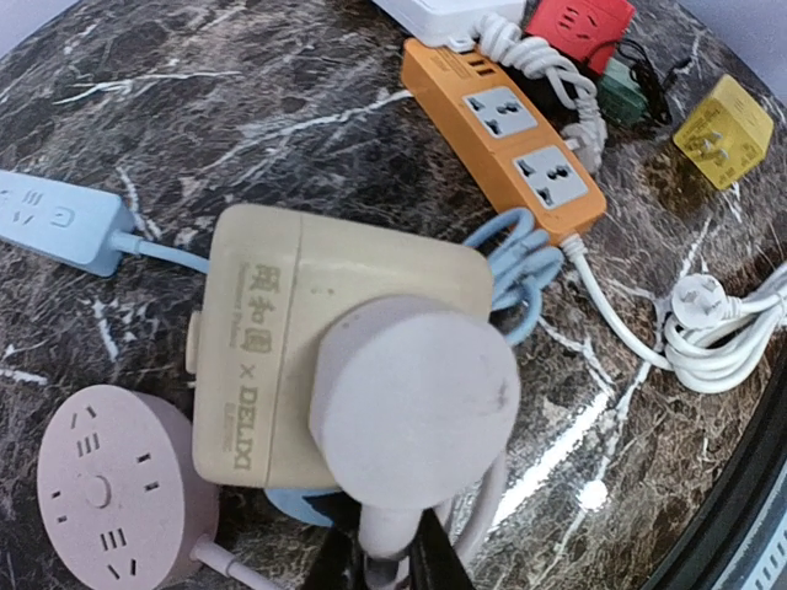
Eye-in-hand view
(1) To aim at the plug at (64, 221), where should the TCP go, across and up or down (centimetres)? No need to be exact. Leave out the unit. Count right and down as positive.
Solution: -18, -5
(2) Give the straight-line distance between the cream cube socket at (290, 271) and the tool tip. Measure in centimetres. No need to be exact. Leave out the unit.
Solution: 6
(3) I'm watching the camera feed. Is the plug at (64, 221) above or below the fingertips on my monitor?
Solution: above
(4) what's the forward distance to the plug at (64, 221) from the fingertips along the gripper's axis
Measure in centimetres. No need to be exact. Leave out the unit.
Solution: 12
